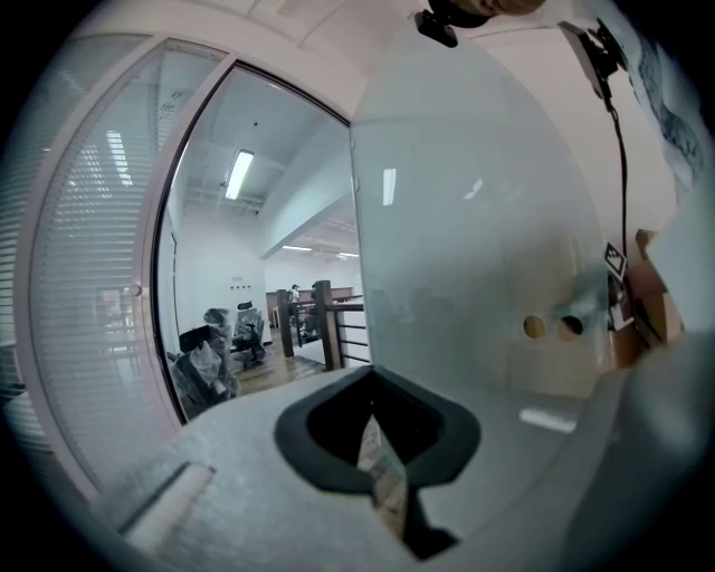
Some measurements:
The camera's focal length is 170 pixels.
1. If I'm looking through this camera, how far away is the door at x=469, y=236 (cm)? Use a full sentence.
In this image, the depth of the door at x=469, y=236 is roughly 52.1 centimeters.
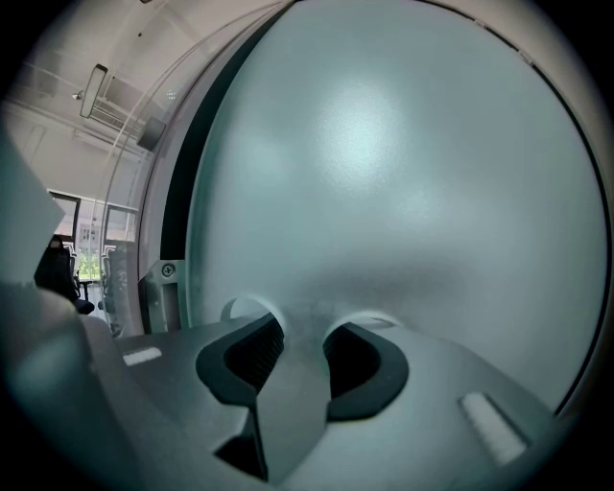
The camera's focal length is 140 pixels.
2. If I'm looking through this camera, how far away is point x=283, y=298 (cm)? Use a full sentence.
In this image, the depth of point x=283, y=298 is roughly 9.6 centimeters.
